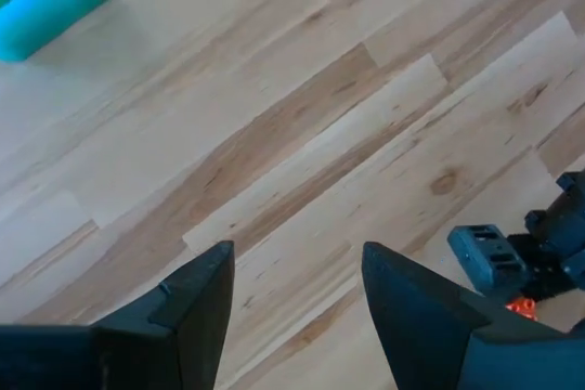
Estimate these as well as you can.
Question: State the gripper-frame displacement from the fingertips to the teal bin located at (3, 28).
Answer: Travel 18.5 centimeters to the left, 8.2 centimeters up and 15.2 centimeters forward.

